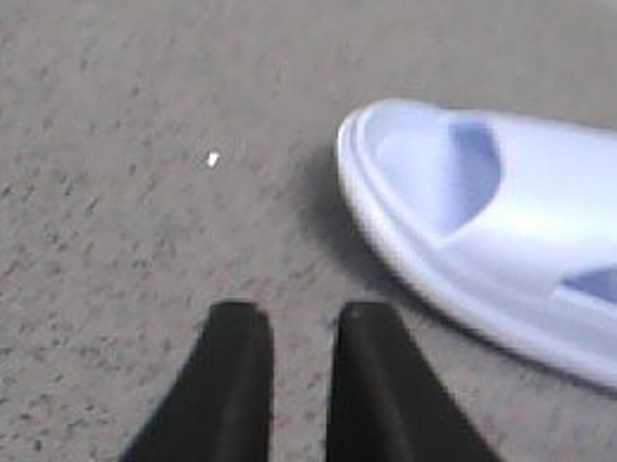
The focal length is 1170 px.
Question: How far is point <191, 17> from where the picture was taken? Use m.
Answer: 0.446m.

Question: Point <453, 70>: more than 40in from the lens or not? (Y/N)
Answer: N.

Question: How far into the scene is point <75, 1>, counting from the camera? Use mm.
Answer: 419mm.

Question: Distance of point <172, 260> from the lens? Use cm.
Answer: 34.0cm.

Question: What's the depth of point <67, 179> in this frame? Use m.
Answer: 0.346m.

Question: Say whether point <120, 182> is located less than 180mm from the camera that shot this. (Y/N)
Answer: N.

